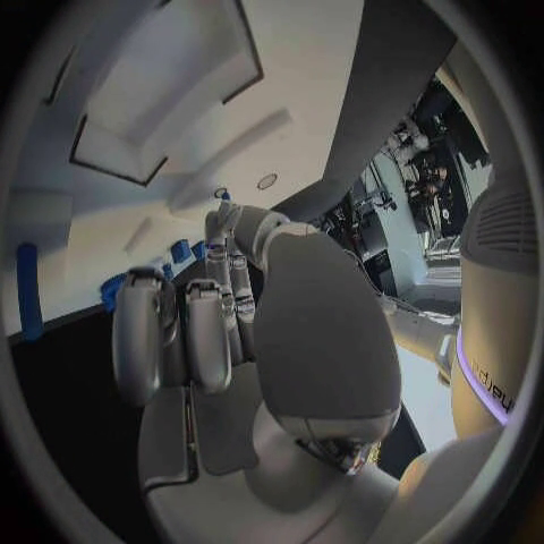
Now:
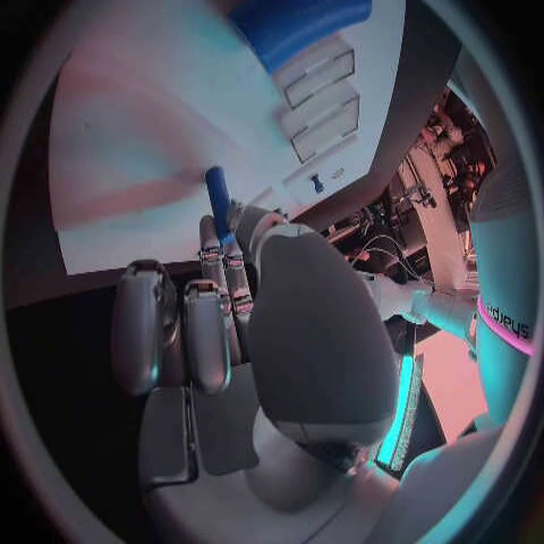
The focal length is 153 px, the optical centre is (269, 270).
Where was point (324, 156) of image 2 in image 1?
[225, 158]
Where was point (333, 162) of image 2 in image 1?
[250, 165]
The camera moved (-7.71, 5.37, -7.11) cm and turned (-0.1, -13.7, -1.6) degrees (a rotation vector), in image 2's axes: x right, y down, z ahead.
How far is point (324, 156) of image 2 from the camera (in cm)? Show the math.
Same point in image 1: (225, 158)
Lens distortion: too large to triangulate
Estimated depth ≈ 16.8 cm
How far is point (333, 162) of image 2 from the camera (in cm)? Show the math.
Same point in image 1: (250, 165)
Lens distortion: too large to triangulate
Estimated depth ≈ 18.3 cm
